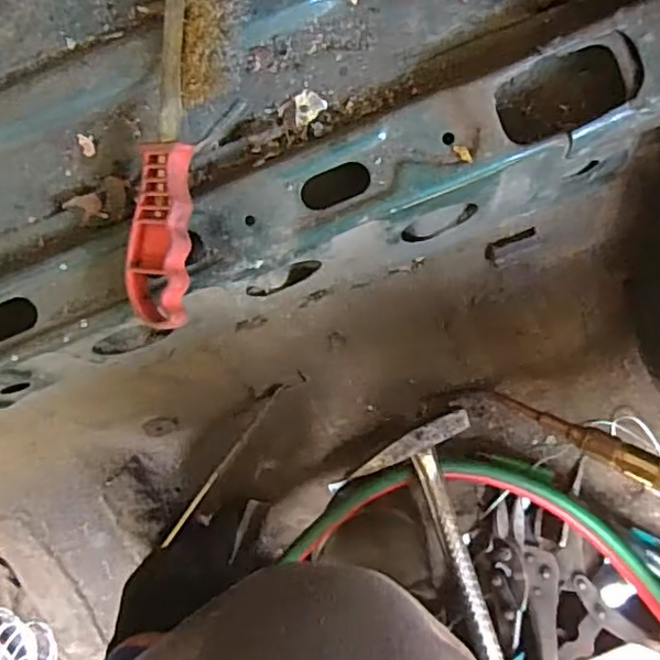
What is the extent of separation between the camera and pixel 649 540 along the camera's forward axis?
2.122ft

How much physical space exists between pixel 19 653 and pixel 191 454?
254mm

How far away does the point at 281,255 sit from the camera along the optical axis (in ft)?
1.145

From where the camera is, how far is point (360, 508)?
22.70 inches

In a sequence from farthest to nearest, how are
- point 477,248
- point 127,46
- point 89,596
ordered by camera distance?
point 89,596, point 477,248, point 127,46

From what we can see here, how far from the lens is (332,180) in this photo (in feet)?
1.119

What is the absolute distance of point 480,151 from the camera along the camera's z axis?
12.90 inches

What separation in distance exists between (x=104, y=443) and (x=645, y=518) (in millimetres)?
517

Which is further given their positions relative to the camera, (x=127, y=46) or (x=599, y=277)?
(x=599, y=277)

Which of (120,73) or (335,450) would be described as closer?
(120,73)

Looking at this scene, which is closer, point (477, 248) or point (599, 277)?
point (477, 248)

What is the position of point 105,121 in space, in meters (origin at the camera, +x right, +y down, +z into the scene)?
(-0.123, -0.115, 0.347)

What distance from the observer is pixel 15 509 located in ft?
1.761

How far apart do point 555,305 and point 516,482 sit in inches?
7.66

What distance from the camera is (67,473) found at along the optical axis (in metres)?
0.529

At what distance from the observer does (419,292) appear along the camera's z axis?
1.567 ft

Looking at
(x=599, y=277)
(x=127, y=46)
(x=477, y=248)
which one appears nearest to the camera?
(x=127, y=46)

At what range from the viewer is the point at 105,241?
35.2 cm

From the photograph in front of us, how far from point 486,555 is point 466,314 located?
0.844 ft

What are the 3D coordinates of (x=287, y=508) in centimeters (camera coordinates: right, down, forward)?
(-4.1, 17.0, 63.3)

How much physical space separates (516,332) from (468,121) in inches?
9.58

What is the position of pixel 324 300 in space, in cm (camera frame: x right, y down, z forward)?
(-0.4, -2.2, 45.1)
